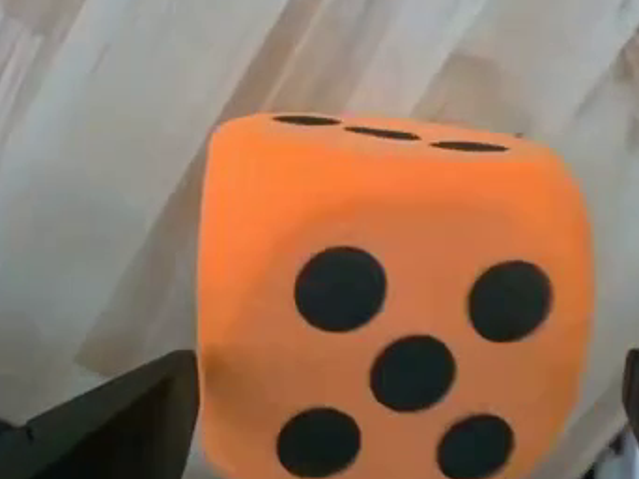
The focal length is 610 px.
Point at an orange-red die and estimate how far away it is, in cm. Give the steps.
Position in the image: (395, 257)
Edge pixels: (198, 314), (589, 314)
Apparent size = 589 - 198 = 391 px
True size ~ 7.6 cm
Depth = focal length * true size / apparent size = 610 * 7.6 / 391 = 11.9 cm
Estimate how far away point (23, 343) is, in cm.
18.6
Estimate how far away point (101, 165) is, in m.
0.171
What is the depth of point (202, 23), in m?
0.163
